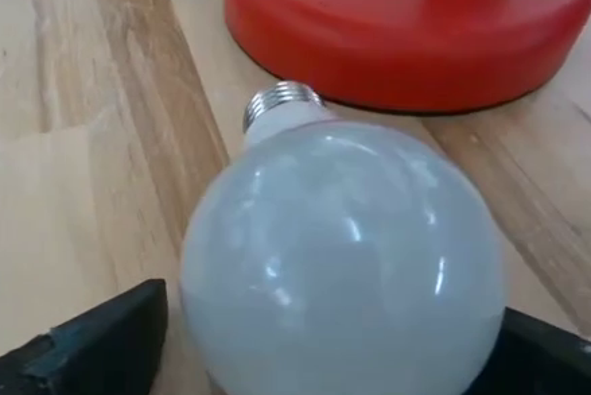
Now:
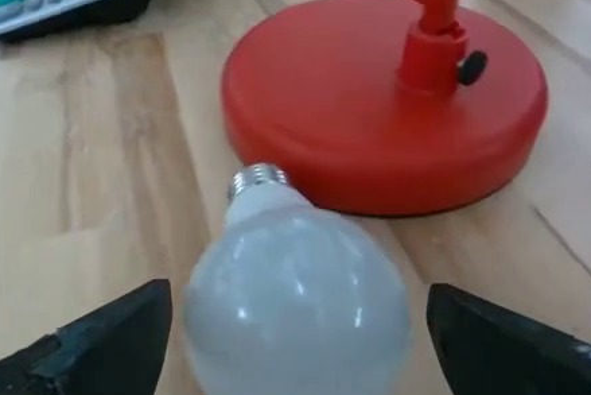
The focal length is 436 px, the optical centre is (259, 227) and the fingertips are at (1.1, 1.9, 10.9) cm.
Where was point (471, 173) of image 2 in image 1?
[511, 66]
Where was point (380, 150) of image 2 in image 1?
[416, 31]
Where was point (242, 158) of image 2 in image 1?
[249, 52]
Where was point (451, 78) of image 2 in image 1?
out of view
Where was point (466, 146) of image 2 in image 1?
[507, 33]
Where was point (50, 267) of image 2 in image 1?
[30, 169]
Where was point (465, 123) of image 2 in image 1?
[507, 6]
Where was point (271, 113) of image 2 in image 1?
out of view
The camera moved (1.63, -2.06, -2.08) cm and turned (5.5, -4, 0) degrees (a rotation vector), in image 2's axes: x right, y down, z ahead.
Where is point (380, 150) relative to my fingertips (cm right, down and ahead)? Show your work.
Match in image 1: (416, 31)
Lens distortion: small
Corrected for the turn = (416, 31) rotated by (-5.5, 4, 0) degrees = (445, 75)
Shift in y = 75 - 150 = -75 px
Pixels from centre = 75 - 227 = -152 px
Depth = (focal length * move down - pixels from centre * move ahead) / shift = (436 * (-2.06) - (-152) * (-2.08)) / (-75) = (-898.16 - 316.16) / (-75) = -1214.32 / (-75) = 16.2 cm
Right of the camera = (x - centre x) * depth / focal length = (380 - 259) * 16.2 / 436 = 4.5 cm
Down from the camera = (y - centre y) * depth / focal length = (150 - 227) * 16.2 / 436 = -2.9 cm
From the fingertips = (right, down, depth) - fingertips = (4.5, -2.9, 16.2) - (1.1, 1.9, 10.9) = (3.4, -4.8, 5.3) cm
Would the fingertips close on that exact spot? no
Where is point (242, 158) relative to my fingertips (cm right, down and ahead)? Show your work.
Match in image 1: (249, 52)
Lens distortion: small
Corrected for the turn = (249, 52) rotated by (-5.5, 4, 0) degrees = (279, 99)
Shift in y = 99 - 158 = -59 px
Pixels from centre = 99 - 227 = -128 px
Depth = (focal length * move down - pixels from centre * move ahead) / shift = (436 * (-2.06) - (-128) * (-2.08)) / (-59) = (-898.16 - 266.24) / (-59) = -1164.4 / (-59) = 19.7 cm
Right of the camera = (x - centre x) * depth / focal length = (242 - 259) * 19.7 / 436 = -0.8 cm
Down from the camera = (y - centre y) * depth / focal length = (158 - 227) * 19.7 / 436 = -3.1 cm
From the fingertips = (right, down, depth) - fingertips = (-0.8, -3.1, 19.7) - (1.1, 1.9, 10.9) = (-1.9, -5.0, 8.8) cm
Would the fingertips close on that exact spot? no
